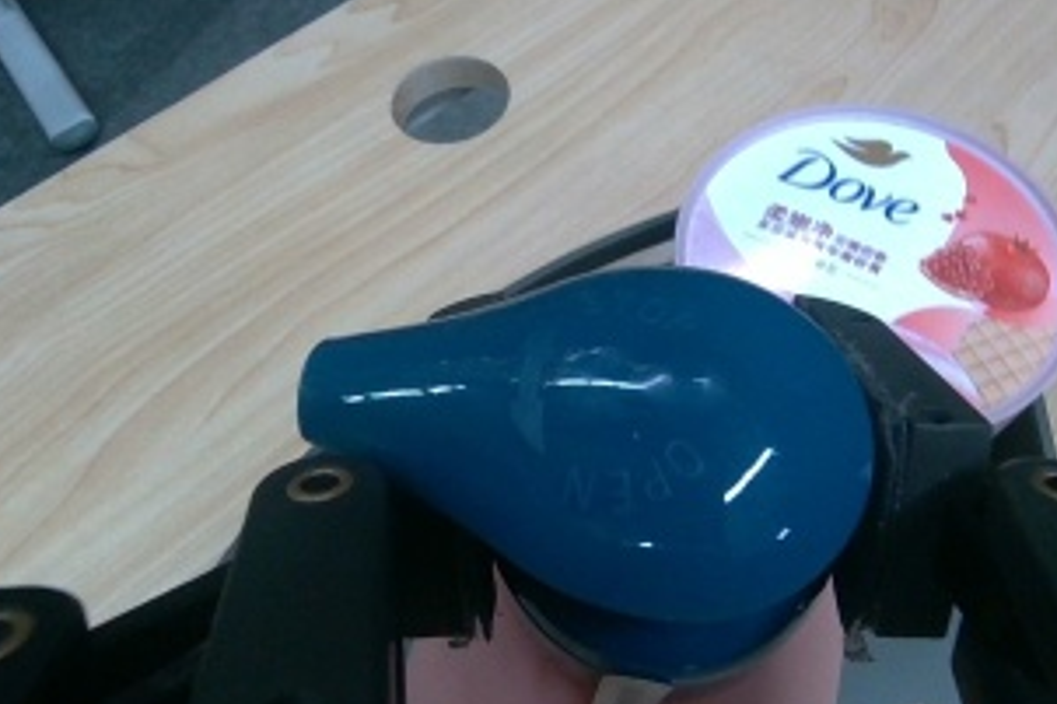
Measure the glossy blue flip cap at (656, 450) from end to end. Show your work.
Physical size: about 5.5 cm
Endpoints: (337, 450), (869, 450)
Apparent size = 869 - 337 = 532 px
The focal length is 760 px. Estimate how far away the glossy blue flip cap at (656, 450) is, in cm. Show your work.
Distance = focal length * physical size / apparent size = 760 * 5.5 / 532 = 7.9 cm
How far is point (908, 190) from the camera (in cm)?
19.1
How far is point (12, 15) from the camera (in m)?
1.275
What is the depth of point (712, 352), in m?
0.077
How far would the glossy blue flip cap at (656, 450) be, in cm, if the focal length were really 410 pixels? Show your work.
Distance = focal length * physical size / apparent size = 410 * 5.5 / 532 = 4.2 cm
